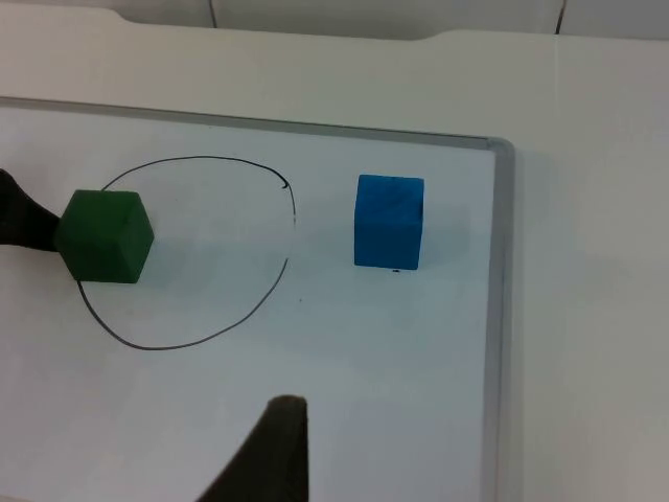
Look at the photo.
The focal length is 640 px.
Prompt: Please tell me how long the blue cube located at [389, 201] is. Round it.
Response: approximately 7 cm

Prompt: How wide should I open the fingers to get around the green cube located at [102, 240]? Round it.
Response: approximately 7 cm

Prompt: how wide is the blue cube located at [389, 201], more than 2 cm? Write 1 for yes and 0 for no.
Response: 1

